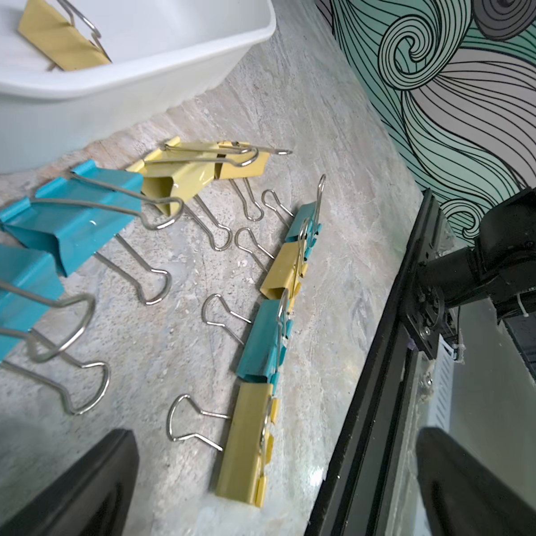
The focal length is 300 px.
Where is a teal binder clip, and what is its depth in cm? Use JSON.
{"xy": [77, 213], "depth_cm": 12.1}
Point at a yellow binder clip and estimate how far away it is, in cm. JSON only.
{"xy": [246, 456], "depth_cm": 14.4}
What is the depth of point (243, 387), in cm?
16.6
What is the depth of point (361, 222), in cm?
35.7
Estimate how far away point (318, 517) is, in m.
0.180
